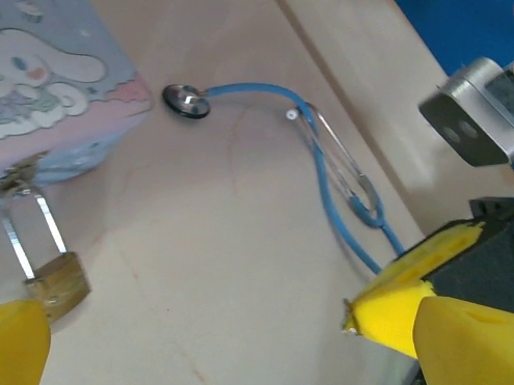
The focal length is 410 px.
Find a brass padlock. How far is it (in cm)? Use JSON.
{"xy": [58, 282], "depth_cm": 21.2}
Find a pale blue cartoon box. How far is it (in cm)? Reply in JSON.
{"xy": [9, 72], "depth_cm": 19.1}
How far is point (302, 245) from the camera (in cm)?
38.8
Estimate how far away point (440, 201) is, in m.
0.63
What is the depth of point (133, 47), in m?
0.38
